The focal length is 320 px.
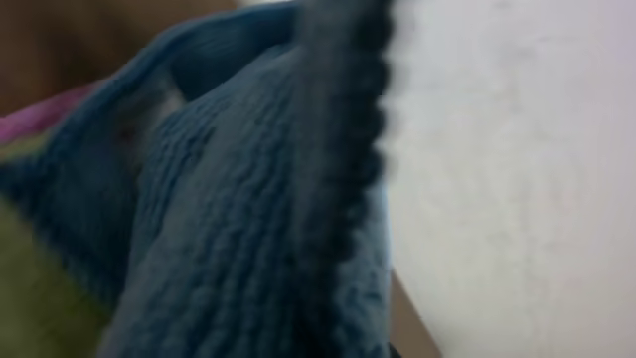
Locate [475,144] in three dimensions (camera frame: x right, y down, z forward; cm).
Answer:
(12.8, -2.9, 26.6)

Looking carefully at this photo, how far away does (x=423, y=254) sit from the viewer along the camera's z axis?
15.30 inches

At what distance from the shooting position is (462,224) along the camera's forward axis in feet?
1.097

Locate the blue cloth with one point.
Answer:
[228,229]

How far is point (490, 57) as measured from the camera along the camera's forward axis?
217 mm

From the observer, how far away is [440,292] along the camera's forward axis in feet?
1.436

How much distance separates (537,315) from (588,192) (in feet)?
0.736

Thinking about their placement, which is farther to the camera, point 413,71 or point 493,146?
point 493,146

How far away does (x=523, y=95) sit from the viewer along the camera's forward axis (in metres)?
0.227

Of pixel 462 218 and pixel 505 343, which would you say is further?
pixel 505 343

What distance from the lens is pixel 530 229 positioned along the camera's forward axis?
312 millimetres

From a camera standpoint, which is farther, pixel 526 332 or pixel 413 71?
pixel 526 332

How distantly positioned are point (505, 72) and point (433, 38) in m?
0.055

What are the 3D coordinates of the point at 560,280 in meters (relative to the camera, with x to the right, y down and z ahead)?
(0.262, 0.111, 0.348)

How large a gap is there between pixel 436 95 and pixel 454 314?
0.360 m

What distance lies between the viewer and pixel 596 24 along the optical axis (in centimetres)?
18.7

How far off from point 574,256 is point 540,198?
0.296 ft

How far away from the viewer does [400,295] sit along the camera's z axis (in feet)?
1.398
